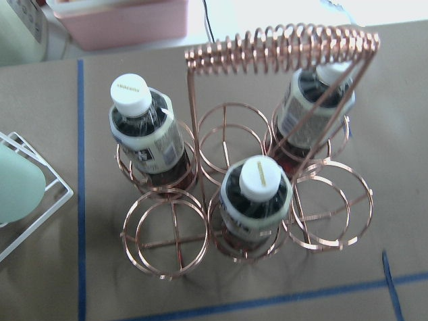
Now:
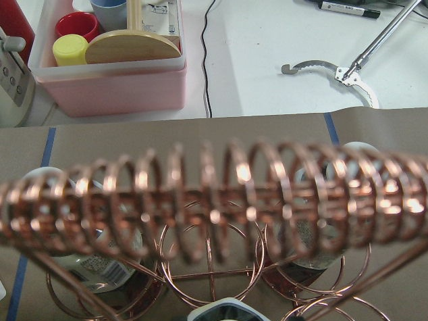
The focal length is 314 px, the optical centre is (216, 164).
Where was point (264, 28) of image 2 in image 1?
out of view
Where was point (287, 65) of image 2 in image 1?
out of view
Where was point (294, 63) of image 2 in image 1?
out of view
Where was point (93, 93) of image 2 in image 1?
[106, 26]
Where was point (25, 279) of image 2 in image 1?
[85, 181]
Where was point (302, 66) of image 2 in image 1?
out of view
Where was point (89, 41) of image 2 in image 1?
out of view
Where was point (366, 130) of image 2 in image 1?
hidden
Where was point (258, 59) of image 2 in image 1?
out of view
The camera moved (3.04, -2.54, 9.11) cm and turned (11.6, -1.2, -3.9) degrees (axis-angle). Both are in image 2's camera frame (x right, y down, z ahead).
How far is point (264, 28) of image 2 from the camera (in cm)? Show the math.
Same point in image 1: out of view, so can't triangulate
Depth ≈ 72.2 cm
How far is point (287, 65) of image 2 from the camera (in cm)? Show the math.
Same point in image 1: out of view, so can't triangulate
Depth ≈ 64.3 cm
